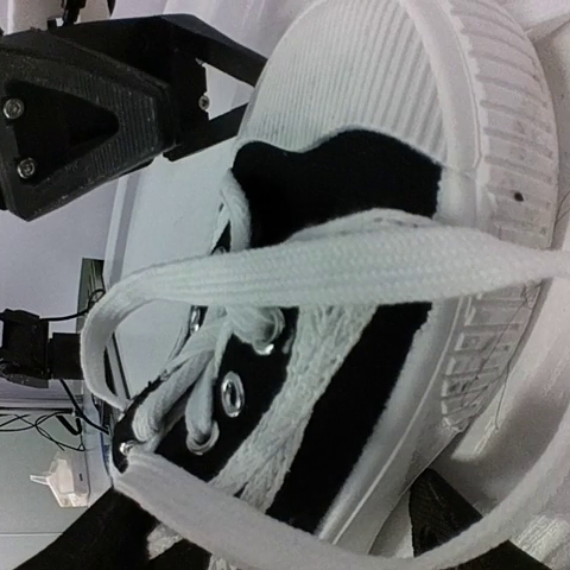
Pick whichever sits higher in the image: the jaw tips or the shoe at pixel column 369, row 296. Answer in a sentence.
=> The shoe at pixel column 369, row 296 is higher in the image.
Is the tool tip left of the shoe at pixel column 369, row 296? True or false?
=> True.
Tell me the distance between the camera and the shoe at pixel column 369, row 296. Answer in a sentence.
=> The shoe at pixel column 369, row 296 sits about 5.7 cm away.
